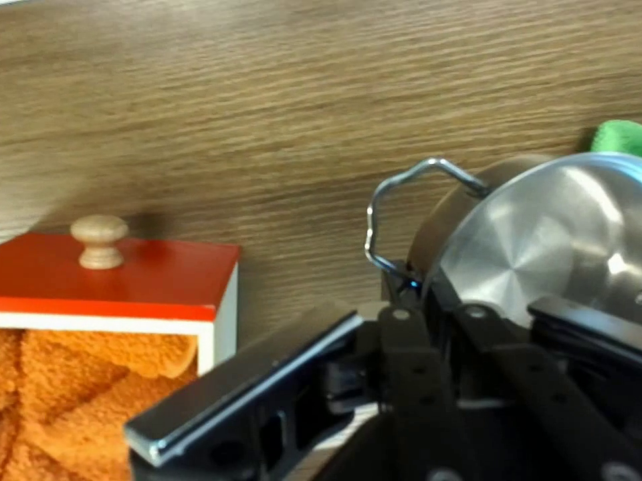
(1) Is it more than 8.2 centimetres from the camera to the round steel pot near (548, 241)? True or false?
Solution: True
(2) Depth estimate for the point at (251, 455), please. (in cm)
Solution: 8.5
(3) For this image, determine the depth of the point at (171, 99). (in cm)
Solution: 25.3
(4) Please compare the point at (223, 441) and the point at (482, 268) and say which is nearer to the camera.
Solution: point at (223, 441)
